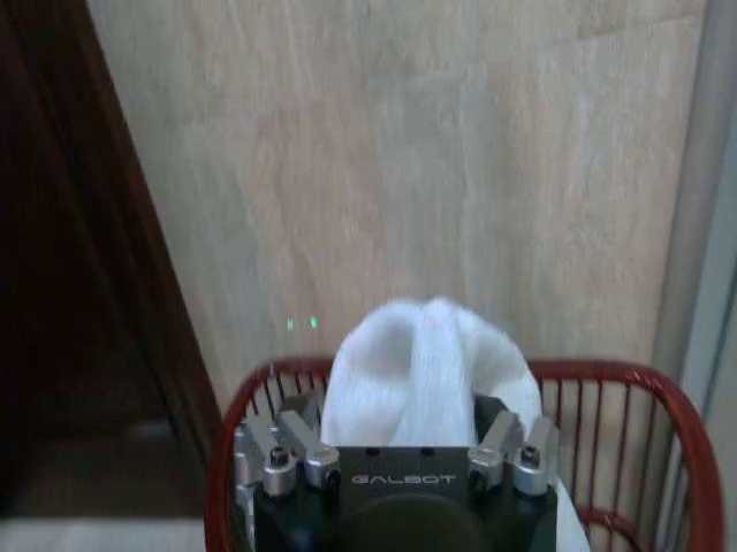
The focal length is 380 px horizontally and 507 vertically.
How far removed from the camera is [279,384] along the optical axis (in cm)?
41.0

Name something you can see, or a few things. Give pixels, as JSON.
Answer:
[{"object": "white towel", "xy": [424, 368]}]
